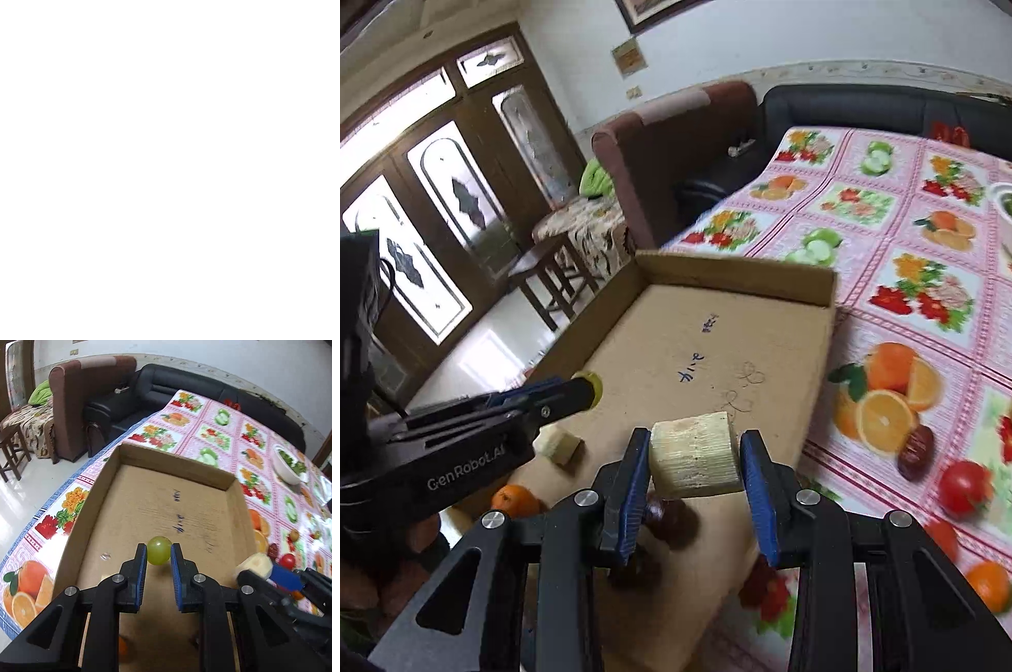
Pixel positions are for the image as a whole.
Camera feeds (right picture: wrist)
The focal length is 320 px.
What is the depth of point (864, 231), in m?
0.29
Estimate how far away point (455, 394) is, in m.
1.88
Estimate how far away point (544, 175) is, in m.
2.48
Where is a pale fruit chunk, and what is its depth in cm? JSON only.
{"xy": [692, 453], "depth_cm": 11.1}
